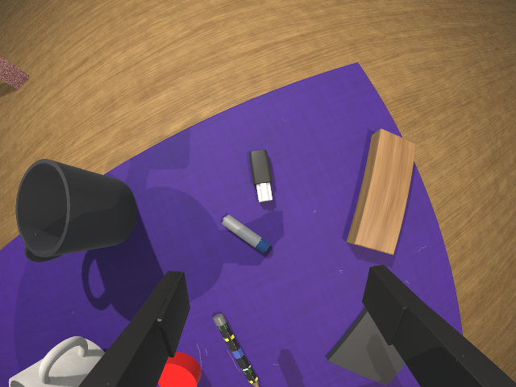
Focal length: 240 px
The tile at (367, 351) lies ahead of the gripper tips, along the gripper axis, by 6.8 centimeters.
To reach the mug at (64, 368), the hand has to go left.
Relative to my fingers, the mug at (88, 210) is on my left.
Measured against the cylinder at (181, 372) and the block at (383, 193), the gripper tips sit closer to the block.
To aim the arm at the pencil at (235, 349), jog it 2.8 centimeters to the left and 12.4 centimeters down.
